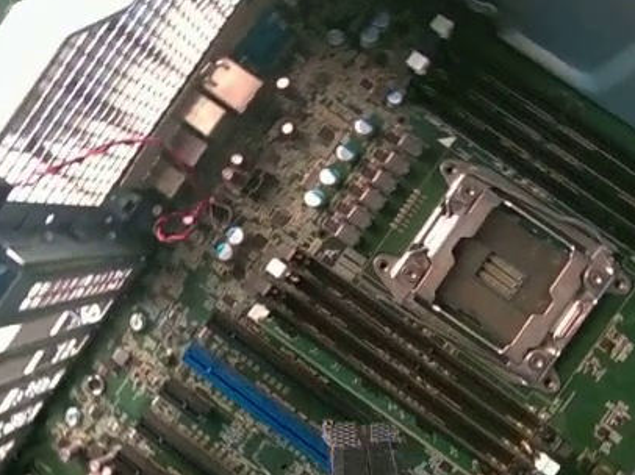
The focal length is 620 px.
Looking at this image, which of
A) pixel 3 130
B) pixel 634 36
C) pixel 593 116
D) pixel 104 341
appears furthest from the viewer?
pixel 104 341

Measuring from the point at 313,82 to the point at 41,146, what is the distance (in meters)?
0.139

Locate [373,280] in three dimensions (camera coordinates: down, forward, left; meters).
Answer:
(0.020, 0.296, -0.027)

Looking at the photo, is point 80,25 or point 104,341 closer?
point 80,25

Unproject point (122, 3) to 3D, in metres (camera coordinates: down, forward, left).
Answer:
(-0.065, 0.168, 0.054)

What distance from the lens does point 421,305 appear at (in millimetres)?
291

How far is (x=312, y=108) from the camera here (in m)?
0.299

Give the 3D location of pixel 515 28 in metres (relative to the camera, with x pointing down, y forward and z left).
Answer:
(-0.096, 0.275, -0.091)

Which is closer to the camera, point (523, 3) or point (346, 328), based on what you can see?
point (523, 3)

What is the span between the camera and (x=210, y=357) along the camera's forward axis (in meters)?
0.300

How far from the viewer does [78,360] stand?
312 mm

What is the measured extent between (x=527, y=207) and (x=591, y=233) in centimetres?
3.1

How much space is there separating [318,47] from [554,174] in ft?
0.422

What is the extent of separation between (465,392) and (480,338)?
0.091 ft

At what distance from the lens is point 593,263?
279 mm

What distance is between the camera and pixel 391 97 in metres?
0.288

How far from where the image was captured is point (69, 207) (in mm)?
249

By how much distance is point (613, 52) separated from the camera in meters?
0.233

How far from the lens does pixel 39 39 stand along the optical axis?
0.156 m

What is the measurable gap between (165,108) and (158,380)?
0.134 metres

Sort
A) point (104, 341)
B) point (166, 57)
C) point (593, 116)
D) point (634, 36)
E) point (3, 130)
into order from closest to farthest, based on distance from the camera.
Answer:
point (3, 130)
point (634, 36)
point (166, 57)
point (593, 116)
point (104, 341)

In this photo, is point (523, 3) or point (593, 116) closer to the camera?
point (523, 3)

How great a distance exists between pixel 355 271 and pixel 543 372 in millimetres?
98
